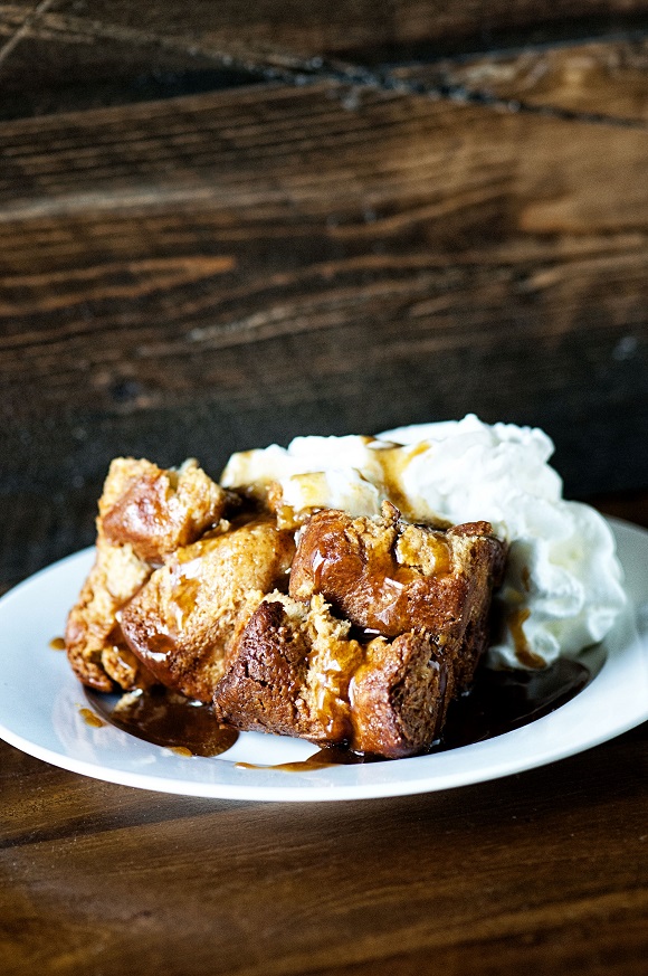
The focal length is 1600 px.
In the real world, how long is the dollop of whipped cream?
a: 130 millimetres
b: 89 millimetres
c: 41 millimetres
d: 60 millimetres
a
From this vantage point, how far off is the dollop of whipped cream?
a: 499 millimetres
b: 284 millimetres
a
